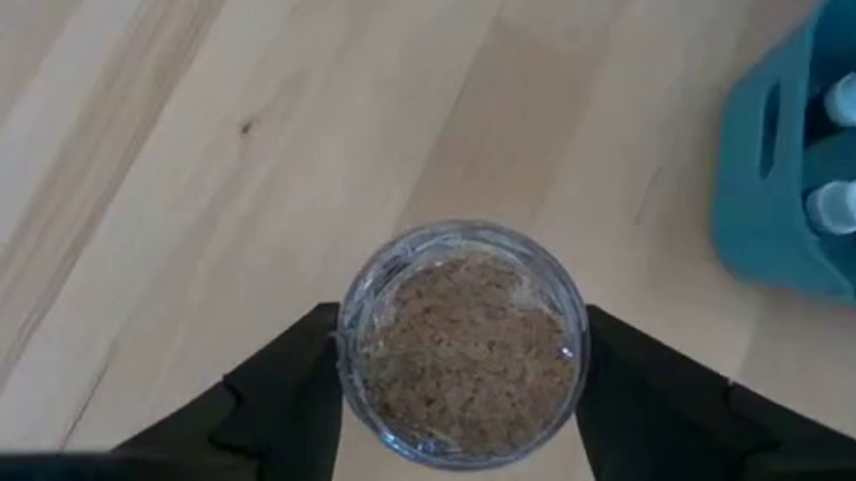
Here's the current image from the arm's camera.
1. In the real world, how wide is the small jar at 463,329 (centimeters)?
3.7 cm.
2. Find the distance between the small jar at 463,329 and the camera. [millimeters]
86 mm.
